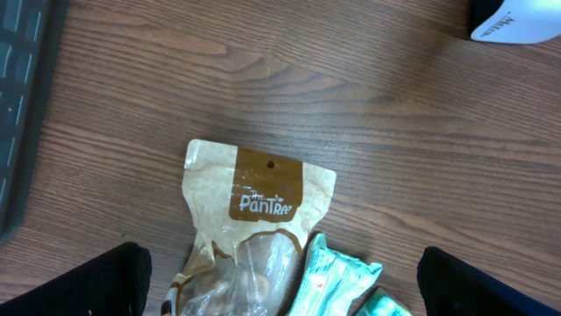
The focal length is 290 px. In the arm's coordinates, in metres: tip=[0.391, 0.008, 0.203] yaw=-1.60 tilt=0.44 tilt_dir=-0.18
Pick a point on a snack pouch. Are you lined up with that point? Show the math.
Snack pouch: pixel (258, 194)
Going straight down, the gripper lands at: (267, 193)
Offset right in the image ≈ -0.008 m
Offset up in the image ≈ 0.000 m
Image right, in the arm's axes = (cos(yaw), sin(yaw)) = (cos(-1.60), sin(-1.60)) = (-0.029, -1.000)
Image up, in the arm's axes = (-sin(yaw), cos(yaw)) = (1.000, -0.029)
Move = offset right × image right + offset up × image up = -0.008 × (-0.029, -1.000) + 0.000 × (1.000, -0.029) = (0.000, 0.008) m
New position = tip + move = (0.391, 0.008) + (0.000, 0.008) = (0.391, 0.016) m
Length of the move = √(0.000² + 0.008²) = 0.008 m
Lined up (within 0.02 m)? 0.008 < 0.02, so yes
